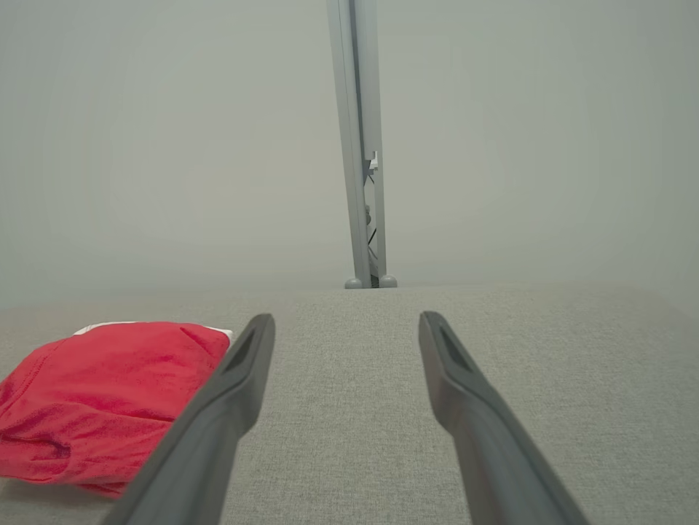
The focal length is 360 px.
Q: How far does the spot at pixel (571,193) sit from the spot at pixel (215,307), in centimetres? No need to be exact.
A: 65 centimetres
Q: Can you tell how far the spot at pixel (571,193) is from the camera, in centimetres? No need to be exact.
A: 68 centimetres
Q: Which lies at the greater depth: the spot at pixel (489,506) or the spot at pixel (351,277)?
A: The spot at pixel (351,277)
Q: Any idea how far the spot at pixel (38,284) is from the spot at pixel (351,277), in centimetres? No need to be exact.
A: 78 centimetres
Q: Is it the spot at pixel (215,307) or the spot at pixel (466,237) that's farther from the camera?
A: The spot at pixel (466,237)
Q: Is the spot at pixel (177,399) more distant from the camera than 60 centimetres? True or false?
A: False
